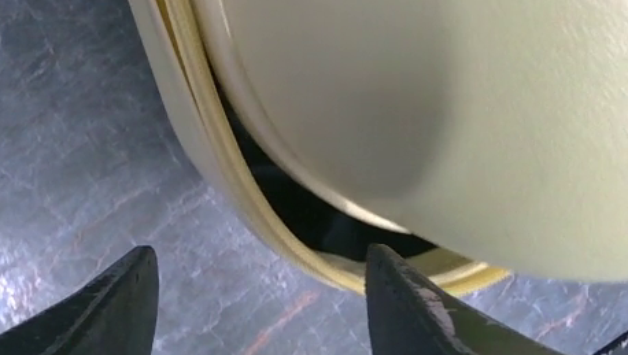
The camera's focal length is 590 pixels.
> In terms of depth, which comes first from the camera: pixel (624, 139) or pixel (74, 10)?
pixel (624, 139)
> Measure pixel (624, 139) to pixel (196, 104), straight line. (in cm)
9.8cm
> the depth at pixel (74, 48), in cm?
23.9cm
> Can you tell if pixel (26, 315) is more than 11cm away from the camera? (yes/no)
yes
> Pixel (211, 303) nearer to the lens than pixel (539, 19)? (yes/no)
no
> How much distance separates the camera from pixel (196, 104), in cm?
15.4cm
